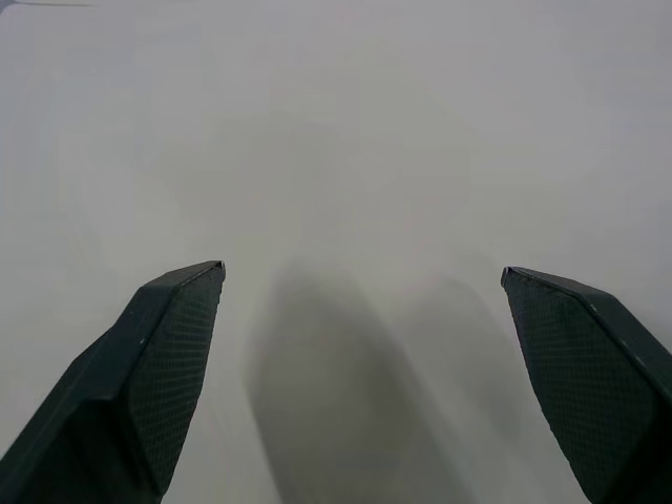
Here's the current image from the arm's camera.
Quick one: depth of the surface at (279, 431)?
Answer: About 10.1 cm
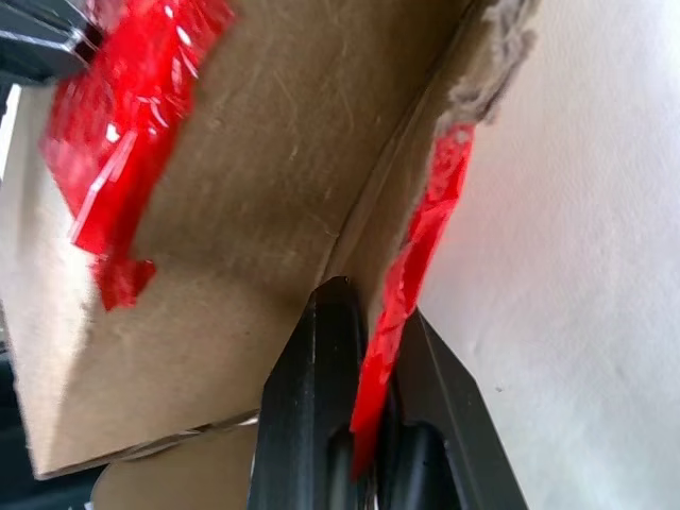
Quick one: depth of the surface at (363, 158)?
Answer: About 9.4 cm
